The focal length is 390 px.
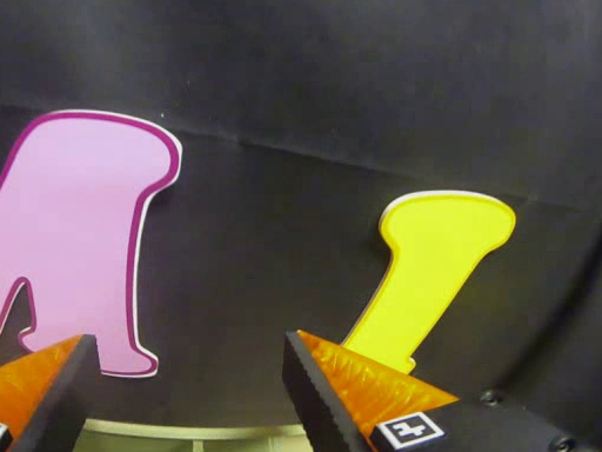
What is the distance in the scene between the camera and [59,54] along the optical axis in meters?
0.198

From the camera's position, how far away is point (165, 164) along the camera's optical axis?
0.253m

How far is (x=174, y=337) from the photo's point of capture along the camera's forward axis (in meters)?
0.339

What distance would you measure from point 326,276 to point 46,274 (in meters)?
0.247

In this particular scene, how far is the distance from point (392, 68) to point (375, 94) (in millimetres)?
28

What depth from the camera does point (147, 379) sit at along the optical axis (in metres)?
0.369

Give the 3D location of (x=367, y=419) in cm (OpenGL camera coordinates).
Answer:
(2.3, -6.1, -9.2)

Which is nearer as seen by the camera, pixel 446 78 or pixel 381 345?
pixel 446 78

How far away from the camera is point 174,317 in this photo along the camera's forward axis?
1.068 ft

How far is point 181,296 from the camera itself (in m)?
0.315

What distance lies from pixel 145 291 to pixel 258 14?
26.9cm

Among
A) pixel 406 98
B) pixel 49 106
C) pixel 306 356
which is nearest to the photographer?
pixel 306 356

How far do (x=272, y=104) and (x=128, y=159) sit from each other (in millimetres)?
113

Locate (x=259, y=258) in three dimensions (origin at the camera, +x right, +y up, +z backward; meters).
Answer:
(-0.034, -0.030, -0.312)

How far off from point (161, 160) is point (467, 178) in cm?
26.9

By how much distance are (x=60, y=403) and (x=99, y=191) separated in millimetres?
206

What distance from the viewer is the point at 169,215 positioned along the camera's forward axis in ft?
0.902

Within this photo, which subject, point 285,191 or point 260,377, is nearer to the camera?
point 285,191

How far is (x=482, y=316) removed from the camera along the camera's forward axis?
439 mm

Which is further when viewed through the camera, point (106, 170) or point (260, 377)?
point (260, 377)

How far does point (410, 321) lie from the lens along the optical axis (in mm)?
396

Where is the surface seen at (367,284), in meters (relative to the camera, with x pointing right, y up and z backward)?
(0.065, -0.063, -0.353)

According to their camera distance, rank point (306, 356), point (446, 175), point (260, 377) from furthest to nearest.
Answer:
point (260, 377)
point (446, 175)
point (306, 356)
